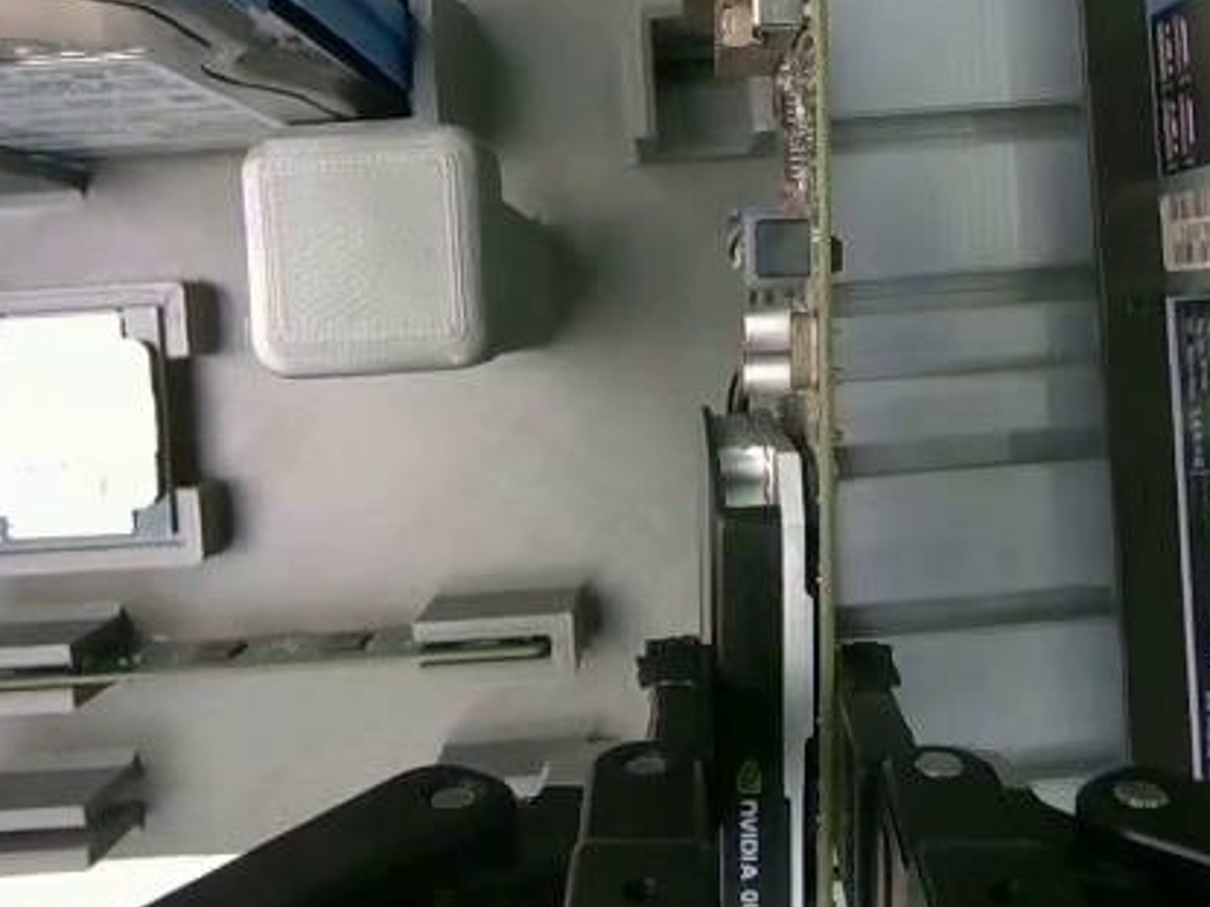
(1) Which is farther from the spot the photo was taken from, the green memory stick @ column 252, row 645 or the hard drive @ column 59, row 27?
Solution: the green memory stick
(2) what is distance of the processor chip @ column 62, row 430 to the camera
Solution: around 25.5 centimeters
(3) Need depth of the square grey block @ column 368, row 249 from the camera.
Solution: around 13.4 centimeters
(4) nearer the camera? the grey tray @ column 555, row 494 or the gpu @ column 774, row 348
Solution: the gpu
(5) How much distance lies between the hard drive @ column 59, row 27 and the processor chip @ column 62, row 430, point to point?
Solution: around 13.4 centimeters
